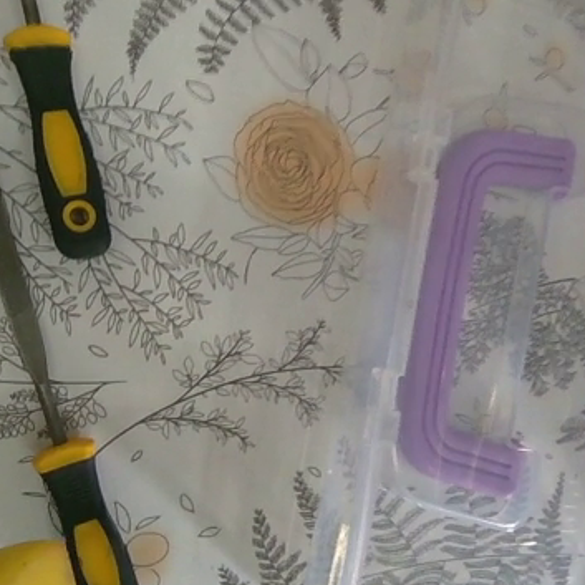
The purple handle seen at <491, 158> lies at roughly 0.24 metres from the camera.
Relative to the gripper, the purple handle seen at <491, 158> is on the right.
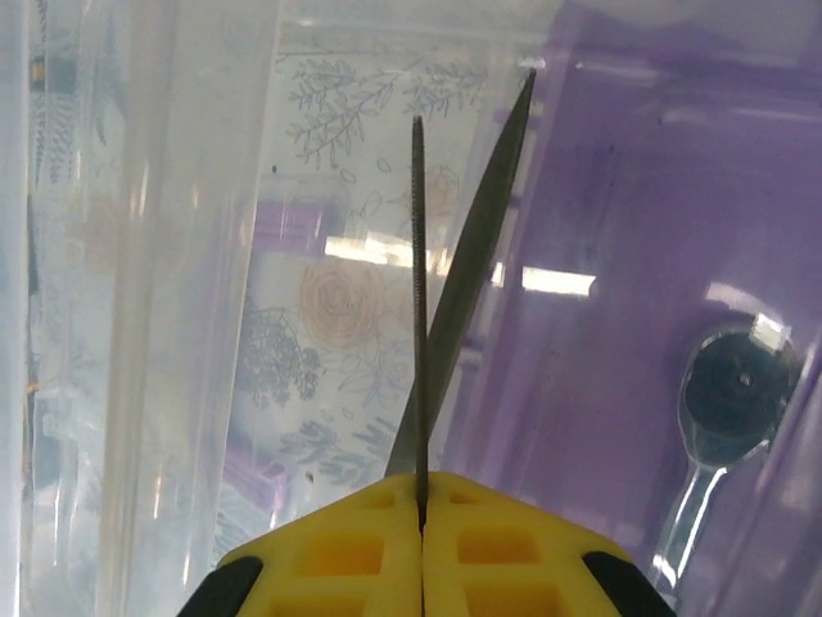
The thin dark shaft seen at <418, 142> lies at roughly 0.17 metres from the camera.
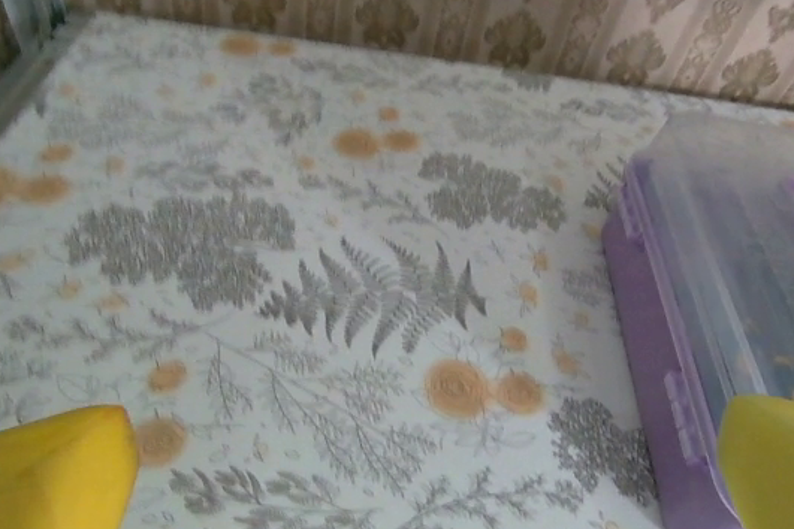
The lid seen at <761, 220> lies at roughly 0.34 metres from the camera.
